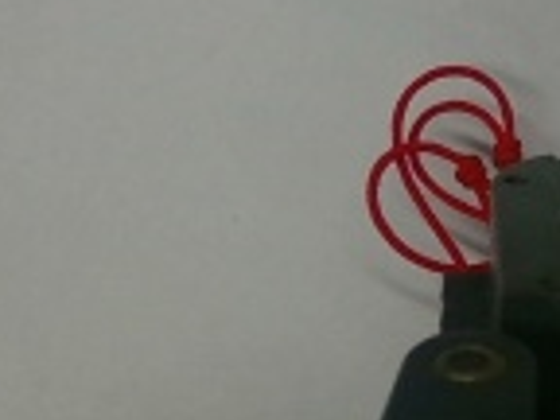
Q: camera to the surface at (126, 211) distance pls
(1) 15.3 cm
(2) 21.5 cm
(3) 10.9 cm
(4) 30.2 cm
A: (1) 15.3 cm
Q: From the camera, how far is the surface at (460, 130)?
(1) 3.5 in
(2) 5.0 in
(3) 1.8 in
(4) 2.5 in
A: (2) 5.0 in
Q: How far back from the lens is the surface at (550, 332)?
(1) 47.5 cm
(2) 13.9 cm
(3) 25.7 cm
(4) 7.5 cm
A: (4) 7.5 cm
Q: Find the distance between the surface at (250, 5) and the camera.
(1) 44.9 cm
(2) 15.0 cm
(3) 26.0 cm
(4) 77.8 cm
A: (2) 15.0 cm
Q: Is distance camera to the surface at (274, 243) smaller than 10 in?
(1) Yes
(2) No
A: (1) Yes
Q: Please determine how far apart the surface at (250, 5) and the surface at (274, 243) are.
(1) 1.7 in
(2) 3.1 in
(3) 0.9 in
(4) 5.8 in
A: (1) 1.7 in
